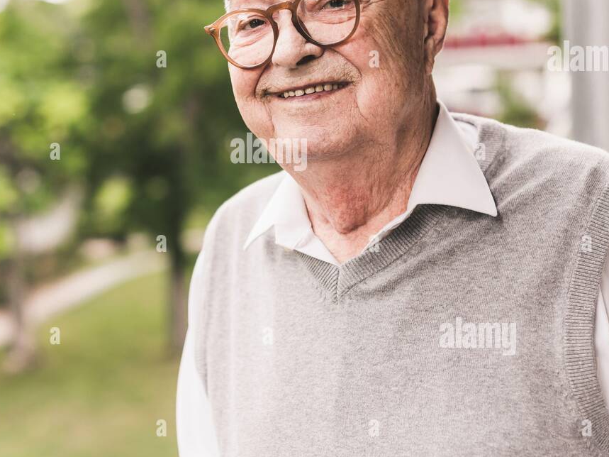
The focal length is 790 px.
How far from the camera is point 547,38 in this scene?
12.5 m

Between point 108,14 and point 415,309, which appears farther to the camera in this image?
point 108,14

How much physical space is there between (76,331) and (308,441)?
8586 millimetres

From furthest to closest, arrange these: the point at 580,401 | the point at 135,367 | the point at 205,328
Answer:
the point at 135,367, the point at 205,328, the point at 580,401

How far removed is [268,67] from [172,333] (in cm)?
722

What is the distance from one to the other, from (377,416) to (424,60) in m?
0.43

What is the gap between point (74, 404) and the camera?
25.1 ft

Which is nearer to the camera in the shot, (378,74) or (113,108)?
(378,74)

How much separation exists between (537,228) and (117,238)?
684cm

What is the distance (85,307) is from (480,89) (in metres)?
11.8

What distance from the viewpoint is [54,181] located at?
723cm

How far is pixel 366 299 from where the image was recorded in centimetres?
95

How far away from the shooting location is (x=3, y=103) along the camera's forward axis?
19.3 ft

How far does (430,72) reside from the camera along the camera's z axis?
1009mm

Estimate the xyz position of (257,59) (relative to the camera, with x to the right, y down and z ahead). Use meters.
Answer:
(-0.05, -0.20, 0.91)

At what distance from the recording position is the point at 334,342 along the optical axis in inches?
37.5

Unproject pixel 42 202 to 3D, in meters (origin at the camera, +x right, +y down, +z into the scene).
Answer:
(-2.35, -0.23, 6.98)

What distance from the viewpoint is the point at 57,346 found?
8.62 m

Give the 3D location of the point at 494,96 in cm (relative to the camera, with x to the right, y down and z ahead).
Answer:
(417, -291, 1740)

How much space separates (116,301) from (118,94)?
4109mm

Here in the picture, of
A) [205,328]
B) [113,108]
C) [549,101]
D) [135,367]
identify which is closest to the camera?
[205,328]

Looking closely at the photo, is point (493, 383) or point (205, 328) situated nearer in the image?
point (493, 383)

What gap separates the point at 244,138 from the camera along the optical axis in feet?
17.6
